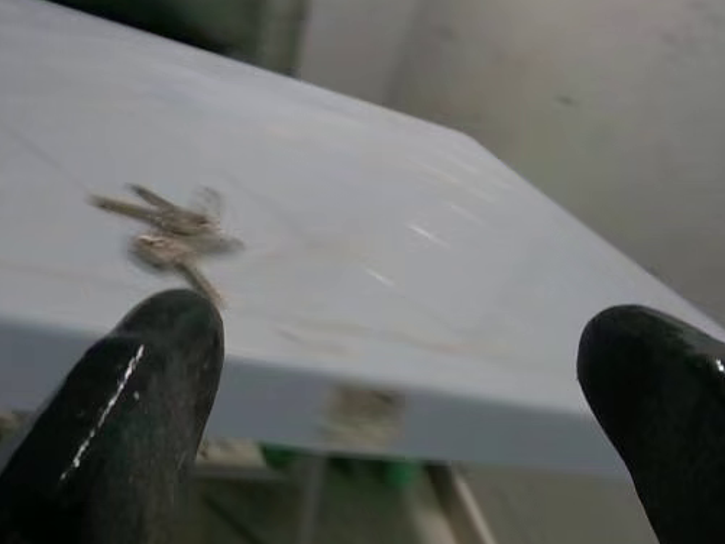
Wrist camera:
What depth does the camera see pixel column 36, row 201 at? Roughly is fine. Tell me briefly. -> 262 millimeters.
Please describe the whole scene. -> Two shiny black gripper fingers reach in from the bottom left and right corners, over the edge of a pale table. A small bunch of blurry, brownish objects lies on the left part of the tabletop. The greyish floor can be seen beyond the table, and the image is blurred as if by motion.
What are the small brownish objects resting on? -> They are on the pale tabletop.
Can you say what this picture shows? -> A blurry view past two black gripper fingers shows a pale tabletop with a small cluster of brownish, key-like objects on it.
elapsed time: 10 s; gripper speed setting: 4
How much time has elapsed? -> The elapsed time is 10 s.
